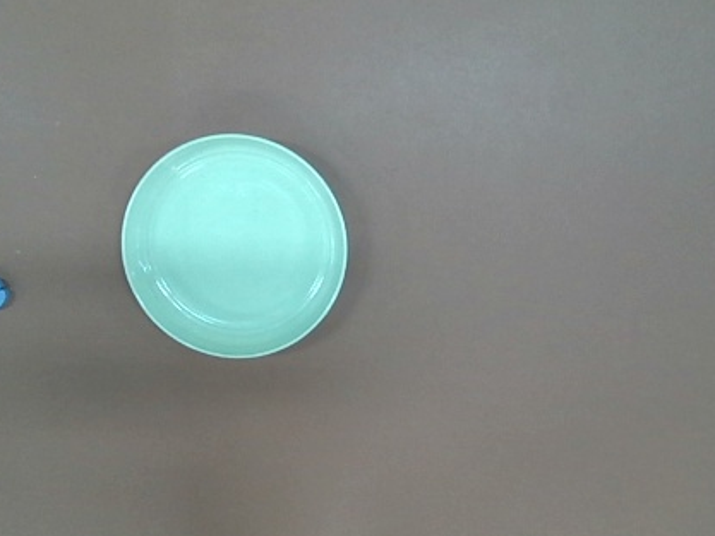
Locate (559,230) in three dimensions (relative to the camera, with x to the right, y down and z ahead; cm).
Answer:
(18.4, -3.4, 61.1)

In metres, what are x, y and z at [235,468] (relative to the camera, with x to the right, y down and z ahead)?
(-0.121, 0.199, 0.644)

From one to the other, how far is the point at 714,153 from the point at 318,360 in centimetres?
40.4

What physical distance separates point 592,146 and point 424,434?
0.309 meters

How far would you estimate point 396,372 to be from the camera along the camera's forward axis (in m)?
0.631

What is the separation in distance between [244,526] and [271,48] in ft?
1.505

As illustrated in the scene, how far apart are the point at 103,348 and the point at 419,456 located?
32.3 centimetres

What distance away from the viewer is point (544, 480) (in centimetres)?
65.0

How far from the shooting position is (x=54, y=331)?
62.1 cm

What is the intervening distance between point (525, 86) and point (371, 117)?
0.448 feet

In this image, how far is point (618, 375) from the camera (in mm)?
634

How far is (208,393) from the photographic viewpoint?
2.072ft

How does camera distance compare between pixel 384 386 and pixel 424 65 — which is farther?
pixel 384 386

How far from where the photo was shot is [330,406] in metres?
0.635

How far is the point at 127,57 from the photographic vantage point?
0.584 meters

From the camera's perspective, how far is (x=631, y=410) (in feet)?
2.099

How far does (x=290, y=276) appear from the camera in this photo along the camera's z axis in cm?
61.2

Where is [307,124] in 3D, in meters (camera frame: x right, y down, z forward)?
(-0.044, -0.126, 0.595)

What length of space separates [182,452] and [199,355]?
10.3 cm
